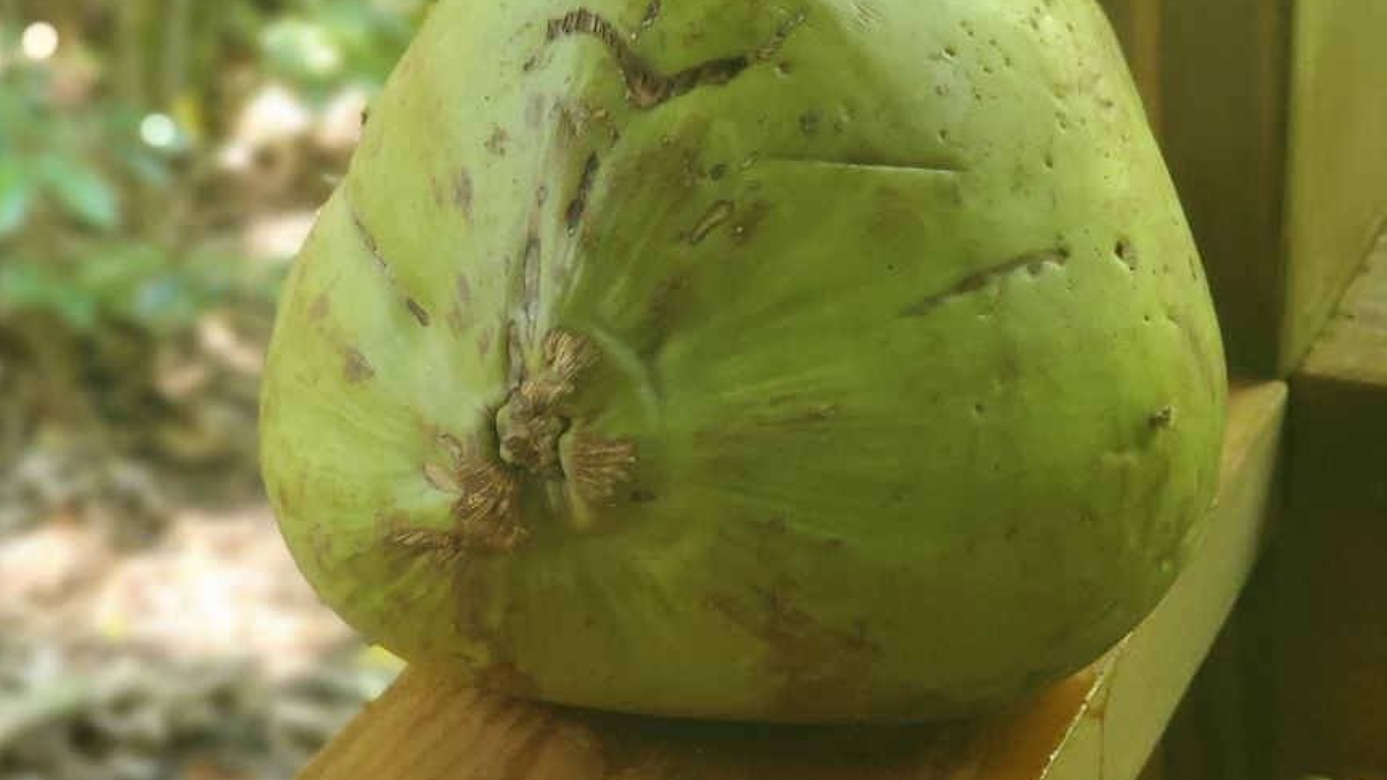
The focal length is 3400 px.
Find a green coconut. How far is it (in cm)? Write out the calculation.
Position in the image: (756, 304)
Opposite edges: (278, 520), (1143, 132)
Apparent span = √((1143 - 278)² + (520 - 132)²) = 948 px
Physical span ≈ 17.5 cm
Distance = focal length · physical span / apparent span = 3400 · 17.5 / 948 = 62.8 cm
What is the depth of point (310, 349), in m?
0.659
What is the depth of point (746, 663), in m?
0.629
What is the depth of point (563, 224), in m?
0.619
